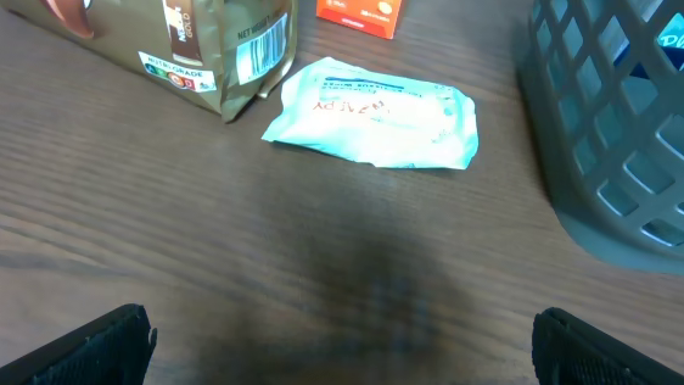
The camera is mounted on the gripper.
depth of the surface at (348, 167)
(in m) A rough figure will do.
0.25

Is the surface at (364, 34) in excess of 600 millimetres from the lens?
No.

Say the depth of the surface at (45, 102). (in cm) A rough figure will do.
25

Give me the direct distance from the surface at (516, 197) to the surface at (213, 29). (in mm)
202

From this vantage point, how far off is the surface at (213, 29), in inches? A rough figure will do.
8

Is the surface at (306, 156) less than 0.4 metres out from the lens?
Yes.

